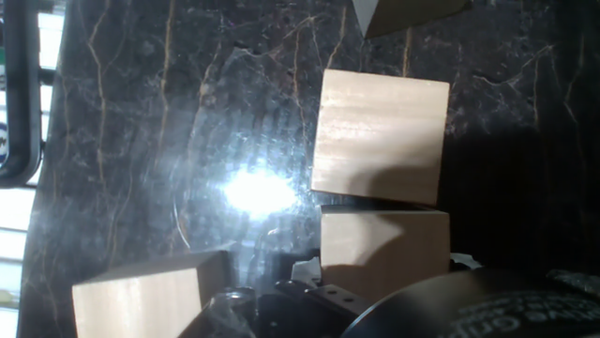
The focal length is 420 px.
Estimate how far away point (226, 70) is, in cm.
26.2
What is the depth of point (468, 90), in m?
0.26
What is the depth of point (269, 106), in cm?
26.0
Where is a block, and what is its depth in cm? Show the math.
Pixel: (382, 112)
Opposite edges: (316, 129), (441, 144)
Size in the image = √((441 − 316)² + (144 − 129)²) = 126 px
True size ≈ 6.0 cm
Distance = focal length × true size ÷ size in the image = 420 × 6.0 ÷ 126 = 20.0 cm
